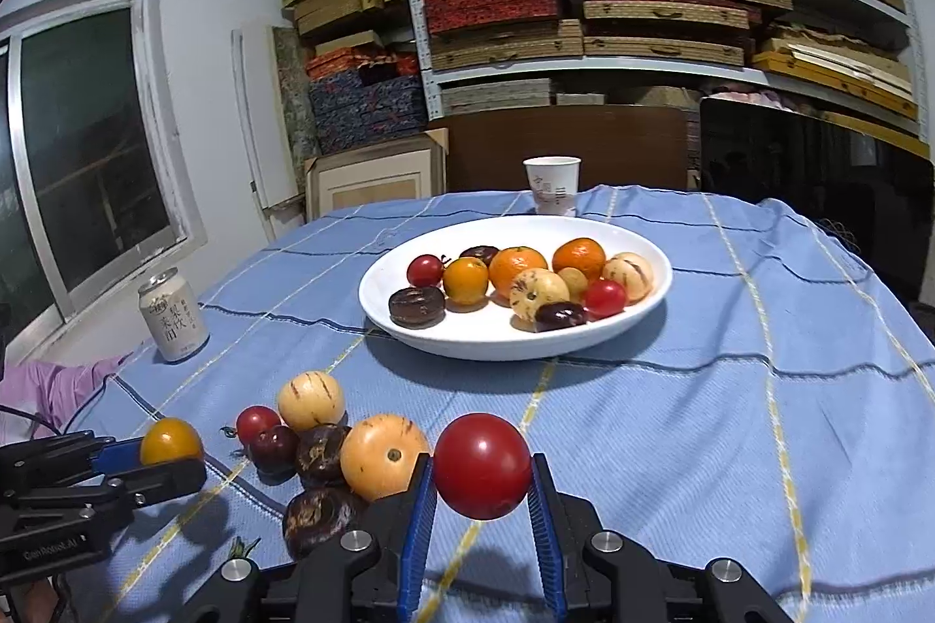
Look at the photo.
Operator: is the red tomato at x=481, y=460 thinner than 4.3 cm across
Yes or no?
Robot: Yes.
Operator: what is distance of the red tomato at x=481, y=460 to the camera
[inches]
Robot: 4.3 in.
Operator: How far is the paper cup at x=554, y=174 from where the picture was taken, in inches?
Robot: 18.2 in.
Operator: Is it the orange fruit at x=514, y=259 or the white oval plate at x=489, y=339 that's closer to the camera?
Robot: The white oval plate.
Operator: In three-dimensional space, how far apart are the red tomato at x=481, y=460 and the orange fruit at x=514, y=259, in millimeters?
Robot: 222 mm.
